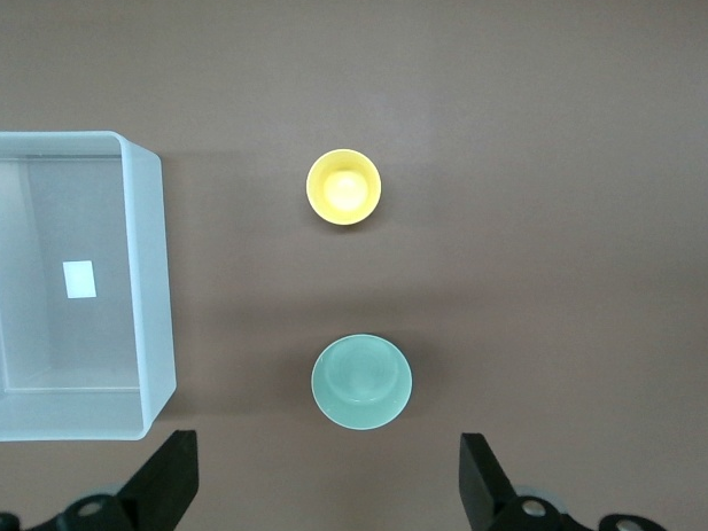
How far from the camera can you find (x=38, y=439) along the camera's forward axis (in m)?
0.480

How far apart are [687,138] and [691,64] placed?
0.082 metres

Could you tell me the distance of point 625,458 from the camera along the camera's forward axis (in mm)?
589

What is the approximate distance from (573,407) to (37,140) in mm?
695

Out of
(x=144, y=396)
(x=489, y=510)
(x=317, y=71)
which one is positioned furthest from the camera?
(x=317, y=71)

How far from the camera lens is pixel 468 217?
54.1cm

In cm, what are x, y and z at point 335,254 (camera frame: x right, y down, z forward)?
(-2.3, -1.4, 54.9)

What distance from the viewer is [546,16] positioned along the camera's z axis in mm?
503

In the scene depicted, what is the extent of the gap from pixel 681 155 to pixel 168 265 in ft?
2.091

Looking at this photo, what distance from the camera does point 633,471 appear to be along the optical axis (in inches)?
23.31

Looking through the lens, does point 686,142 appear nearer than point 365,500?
Yes

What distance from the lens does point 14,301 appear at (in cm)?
56.0

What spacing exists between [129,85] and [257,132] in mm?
155

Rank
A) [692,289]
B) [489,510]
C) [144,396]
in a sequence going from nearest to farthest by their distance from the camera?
1. [489,510]
2. [144,396]
3. [692,289]

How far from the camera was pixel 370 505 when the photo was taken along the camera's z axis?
0.600m

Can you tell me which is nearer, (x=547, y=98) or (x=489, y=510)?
(x=489, y=510)

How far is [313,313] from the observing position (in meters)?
0.562

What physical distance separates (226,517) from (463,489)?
0.576 metres

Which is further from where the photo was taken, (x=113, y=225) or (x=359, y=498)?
(x=359, y=498)

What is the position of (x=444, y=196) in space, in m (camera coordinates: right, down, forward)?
(0.110, -0.083, 0.538)

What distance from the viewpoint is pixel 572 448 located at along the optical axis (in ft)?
1.924

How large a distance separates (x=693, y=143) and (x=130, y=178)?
0.636 m

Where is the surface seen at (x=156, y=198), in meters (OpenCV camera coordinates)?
(-0.227, -0.076, 0.512)
